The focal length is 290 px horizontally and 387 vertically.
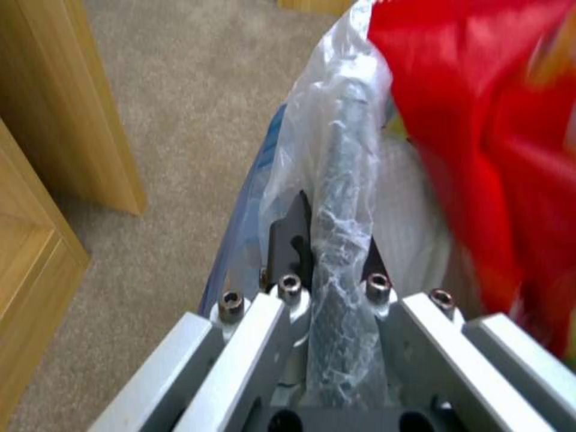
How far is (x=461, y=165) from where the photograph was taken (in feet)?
0.375

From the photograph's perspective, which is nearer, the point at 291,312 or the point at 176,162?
the point at 291,312

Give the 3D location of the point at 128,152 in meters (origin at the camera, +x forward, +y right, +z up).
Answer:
(0.467, -0.252, 0.077)

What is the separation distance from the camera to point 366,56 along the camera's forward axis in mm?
105

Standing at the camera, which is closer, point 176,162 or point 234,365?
point 234,365

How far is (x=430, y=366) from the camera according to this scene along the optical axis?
0.072m

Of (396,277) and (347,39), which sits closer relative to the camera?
(347,39)

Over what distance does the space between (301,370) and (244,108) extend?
651 mm

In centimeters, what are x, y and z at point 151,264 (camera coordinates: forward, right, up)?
(49.6, -22.9, -6.1)

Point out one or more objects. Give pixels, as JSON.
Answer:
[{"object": "clear bag", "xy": [336, 150]}]

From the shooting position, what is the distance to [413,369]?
0.079 m

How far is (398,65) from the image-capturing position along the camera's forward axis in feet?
0.355

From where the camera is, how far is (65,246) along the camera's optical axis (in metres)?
0.426

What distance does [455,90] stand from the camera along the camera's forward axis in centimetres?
10.0

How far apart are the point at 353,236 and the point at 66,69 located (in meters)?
0.422

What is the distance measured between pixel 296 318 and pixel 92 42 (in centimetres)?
39.8

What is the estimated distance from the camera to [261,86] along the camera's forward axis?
29.06 inches

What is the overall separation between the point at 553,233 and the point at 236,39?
840 mm
